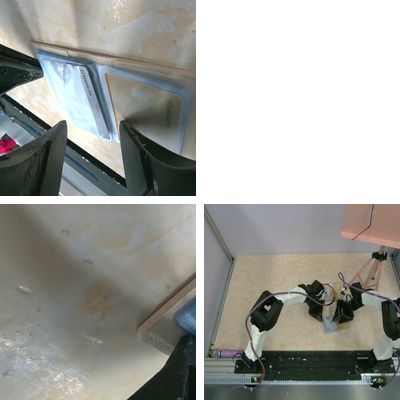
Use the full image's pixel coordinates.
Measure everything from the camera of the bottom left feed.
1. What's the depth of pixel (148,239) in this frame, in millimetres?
Its depth is about 110 mm.
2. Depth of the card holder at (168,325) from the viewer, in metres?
0.134 m, roughly.
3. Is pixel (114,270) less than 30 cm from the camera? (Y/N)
Y.
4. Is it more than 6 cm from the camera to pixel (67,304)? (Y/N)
Y.
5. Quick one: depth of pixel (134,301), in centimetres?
It's roughly 12.5 cm from the lens.
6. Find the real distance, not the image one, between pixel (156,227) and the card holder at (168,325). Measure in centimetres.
Around 4.0 cm, point to point.
